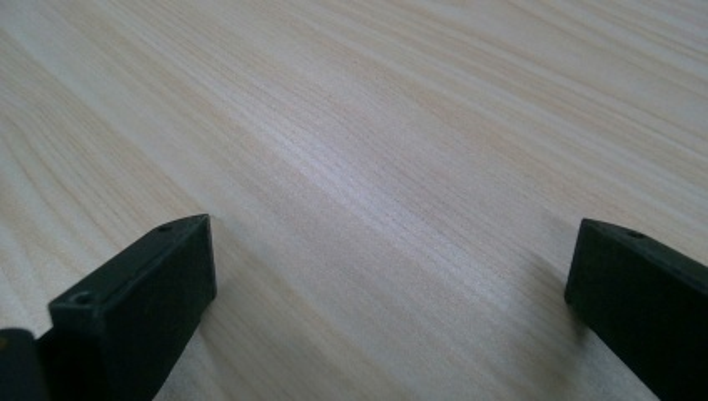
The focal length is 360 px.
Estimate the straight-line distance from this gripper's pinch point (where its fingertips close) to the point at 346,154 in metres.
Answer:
0.024

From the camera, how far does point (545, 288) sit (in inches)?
3.86

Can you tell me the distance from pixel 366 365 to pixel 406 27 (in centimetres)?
12.4

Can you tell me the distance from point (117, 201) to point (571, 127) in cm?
14.8

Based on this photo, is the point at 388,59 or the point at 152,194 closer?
the point at 152,194

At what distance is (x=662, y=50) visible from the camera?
13.8cm

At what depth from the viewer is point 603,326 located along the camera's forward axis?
75mm

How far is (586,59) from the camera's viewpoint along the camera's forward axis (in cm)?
13.6

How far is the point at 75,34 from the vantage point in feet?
0.472

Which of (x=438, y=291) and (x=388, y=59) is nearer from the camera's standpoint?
(x=438, y=291)

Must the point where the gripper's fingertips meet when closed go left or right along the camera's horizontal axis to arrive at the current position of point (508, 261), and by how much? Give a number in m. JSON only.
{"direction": "right", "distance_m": 0.035}

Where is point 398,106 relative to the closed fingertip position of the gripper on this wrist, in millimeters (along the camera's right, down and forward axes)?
(7, -39, 14)

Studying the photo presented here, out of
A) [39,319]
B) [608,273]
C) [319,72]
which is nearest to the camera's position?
[608,273]

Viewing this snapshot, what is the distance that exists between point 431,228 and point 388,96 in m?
0.051

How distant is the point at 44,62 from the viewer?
0.137 meters

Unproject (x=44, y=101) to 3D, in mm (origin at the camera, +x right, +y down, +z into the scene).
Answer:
(-110, -35, 128)

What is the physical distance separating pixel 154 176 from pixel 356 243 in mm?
67

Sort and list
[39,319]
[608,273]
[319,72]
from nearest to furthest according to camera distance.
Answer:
[608,273] < [39,319] < [319,72]

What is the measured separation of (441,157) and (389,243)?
0.112 feet

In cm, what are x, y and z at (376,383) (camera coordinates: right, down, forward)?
(0.6, 4.5, 8.8)

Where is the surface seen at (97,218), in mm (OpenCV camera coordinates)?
(-76, 5, 108)

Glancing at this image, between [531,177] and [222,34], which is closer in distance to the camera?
[531,177]

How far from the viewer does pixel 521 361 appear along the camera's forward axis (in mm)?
90

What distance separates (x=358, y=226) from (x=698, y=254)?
0.316 feet

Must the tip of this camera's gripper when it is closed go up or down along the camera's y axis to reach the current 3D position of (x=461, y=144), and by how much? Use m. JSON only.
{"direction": "up", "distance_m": 0.025}

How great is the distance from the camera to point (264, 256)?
10.2 cm

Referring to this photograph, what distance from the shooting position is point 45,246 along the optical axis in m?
0.104
